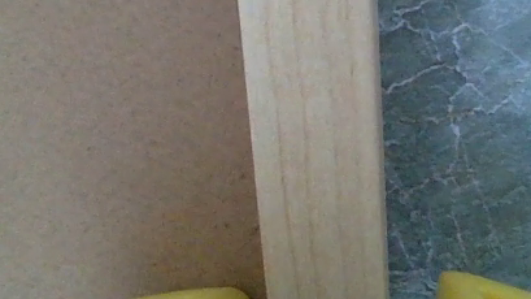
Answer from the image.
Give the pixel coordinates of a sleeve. sleeve not visible
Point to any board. [72, 57]
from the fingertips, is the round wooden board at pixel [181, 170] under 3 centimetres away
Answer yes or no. not in this picture
